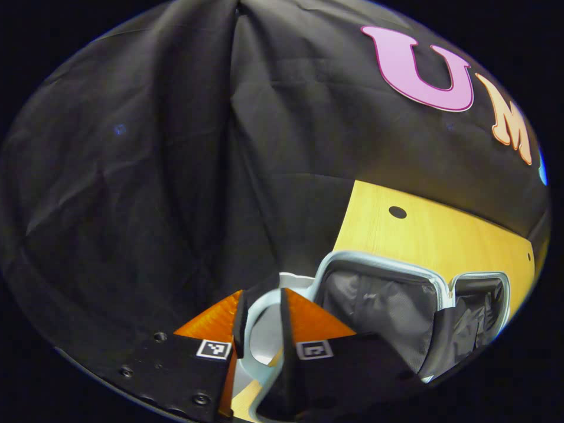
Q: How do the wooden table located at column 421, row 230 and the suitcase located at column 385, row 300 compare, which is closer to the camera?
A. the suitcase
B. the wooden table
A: A. the suitcase
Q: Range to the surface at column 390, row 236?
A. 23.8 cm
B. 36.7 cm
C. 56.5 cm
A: B. 36.7 cm
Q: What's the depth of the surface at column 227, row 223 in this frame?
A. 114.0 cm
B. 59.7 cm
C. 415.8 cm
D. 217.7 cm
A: B. 59.7 cm
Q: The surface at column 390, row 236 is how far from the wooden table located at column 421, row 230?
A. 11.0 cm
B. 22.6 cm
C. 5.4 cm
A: A. 11.0 cm
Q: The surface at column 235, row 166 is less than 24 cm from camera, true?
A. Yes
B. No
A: B. No
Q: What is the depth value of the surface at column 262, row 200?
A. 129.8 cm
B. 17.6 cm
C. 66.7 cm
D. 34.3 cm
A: C. 66.7 cm
